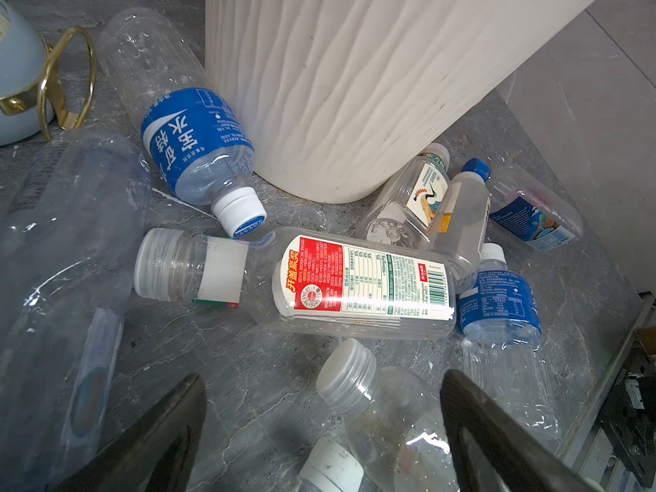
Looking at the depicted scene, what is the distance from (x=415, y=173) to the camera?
0.26 meters

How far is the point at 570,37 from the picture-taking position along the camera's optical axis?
569mm

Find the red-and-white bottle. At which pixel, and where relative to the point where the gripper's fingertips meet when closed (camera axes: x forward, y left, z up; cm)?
[357, 283], offset (7.7, -2.0, 2.5)

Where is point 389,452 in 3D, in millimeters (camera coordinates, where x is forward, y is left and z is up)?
(160, -34, -108)

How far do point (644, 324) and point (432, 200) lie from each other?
53.1 cm

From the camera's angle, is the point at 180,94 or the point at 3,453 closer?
the point at 3,453

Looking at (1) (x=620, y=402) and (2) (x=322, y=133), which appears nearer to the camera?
(2) (x=322, y=133)

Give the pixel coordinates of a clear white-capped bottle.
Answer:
[392, 417]

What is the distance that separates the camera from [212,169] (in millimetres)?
174

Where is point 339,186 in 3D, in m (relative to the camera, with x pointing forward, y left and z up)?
(0.247, -0.010, 0.051)

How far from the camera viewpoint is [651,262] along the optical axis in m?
0.55

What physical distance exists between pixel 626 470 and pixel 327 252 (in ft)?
1.40

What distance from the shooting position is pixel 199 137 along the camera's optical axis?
168 mm

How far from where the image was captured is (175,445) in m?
0.08

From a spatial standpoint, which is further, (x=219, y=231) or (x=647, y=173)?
(x=647, y=173)

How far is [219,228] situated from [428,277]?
16.0 centimetres

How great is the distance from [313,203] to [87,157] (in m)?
0.17

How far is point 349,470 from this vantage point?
5.93 inches

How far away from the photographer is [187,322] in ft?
0.60
